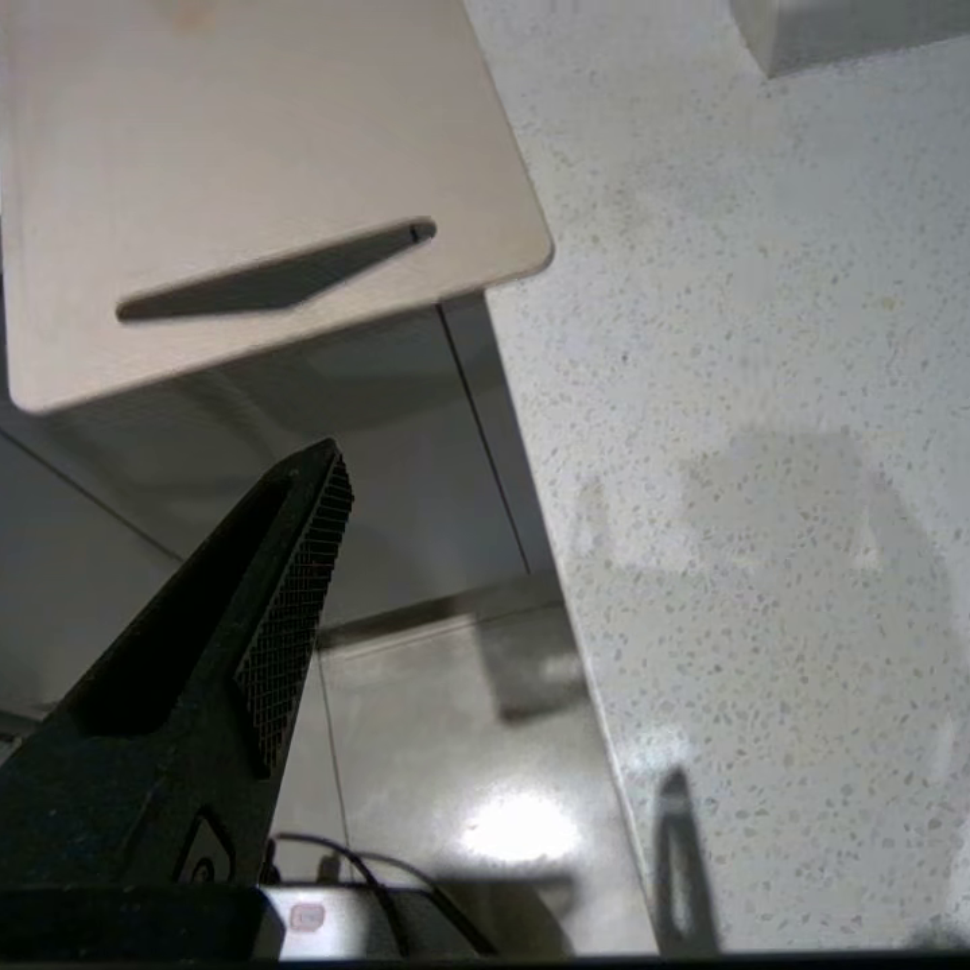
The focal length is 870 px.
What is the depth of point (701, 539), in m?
0.346
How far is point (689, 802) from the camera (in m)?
0.306
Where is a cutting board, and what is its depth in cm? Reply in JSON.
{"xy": [264, 186], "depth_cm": 42.7}
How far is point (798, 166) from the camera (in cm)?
42.7
